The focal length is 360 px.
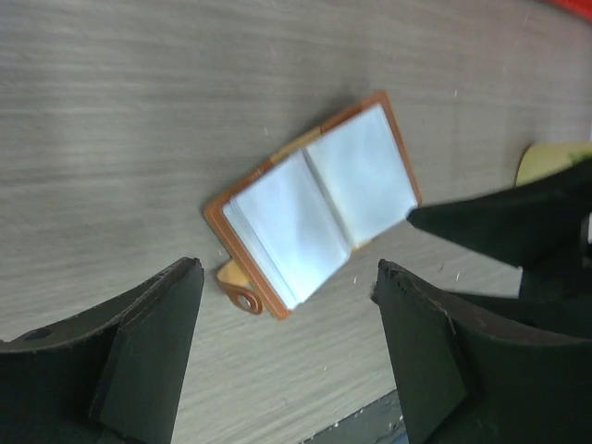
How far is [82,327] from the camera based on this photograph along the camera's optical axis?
0.079m

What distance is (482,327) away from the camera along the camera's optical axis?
3.02 inches

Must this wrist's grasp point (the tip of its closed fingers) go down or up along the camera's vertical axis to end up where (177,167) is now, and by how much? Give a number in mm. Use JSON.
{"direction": "up", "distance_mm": 51}

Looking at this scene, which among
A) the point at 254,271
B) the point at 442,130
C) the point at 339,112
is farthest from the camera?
the point at 442,130

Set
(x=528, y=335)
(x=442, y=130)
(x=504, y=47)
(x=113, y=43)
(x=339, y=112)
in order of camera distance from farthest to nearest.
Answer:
(x=504, y=47) > (x=442, y=130) > (x=339, y=112) > (x=113, y=43) > (x=528, y=335)

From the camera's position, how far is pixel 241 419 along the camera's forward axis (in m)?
0.263

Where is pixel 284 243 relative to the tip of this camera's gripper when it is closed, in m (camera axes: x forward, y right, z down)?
(0.100, -0.005, -0.005)

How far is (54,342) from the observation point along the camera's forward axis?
6.6 centimetres

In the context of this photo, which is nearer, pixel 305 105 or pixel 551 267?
pixel 551 267

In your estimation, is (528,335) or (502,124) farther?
(502,124)

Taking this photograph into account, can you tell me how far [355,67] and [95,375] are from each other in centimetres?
27.0

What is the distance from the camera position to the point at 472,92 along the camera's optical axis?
1.211 ft

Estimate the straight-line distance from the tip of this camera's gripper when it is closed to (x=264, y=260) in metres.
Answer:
0.097

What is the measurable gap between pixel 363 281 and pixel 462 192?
15.9cm

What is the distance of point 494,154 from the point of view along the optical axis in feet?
1.341

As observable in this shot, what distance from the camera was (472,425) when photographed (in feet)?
0.241

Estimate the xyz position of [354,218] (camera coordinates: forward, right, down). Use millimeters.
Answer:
(281, 45, -4)

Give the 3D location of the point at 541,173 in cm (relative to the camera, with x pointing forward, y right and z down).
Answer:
(42.2, 28.7, -5.9)

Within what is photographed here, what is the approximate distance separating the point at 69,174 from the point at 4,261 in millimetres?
51

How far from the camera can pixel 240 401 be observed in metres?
0.260

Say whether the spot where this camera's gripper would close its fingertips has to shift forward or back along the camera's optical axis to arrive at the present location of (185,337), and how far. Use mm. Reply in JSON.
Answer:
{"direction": "back", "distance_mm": 25}

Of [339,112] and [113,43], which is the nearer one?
[113,43]

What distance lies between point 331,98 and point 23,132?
0.625ft

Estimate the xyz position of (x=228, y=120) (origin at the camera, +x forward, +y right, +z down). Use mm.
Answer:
(226, -42, -64)

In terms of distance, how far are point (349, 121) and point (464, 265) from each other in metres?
0.247

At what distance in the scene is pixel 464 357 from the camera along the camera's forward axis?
0.243ft

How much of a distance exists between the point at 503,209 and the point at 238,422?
8.90 inches
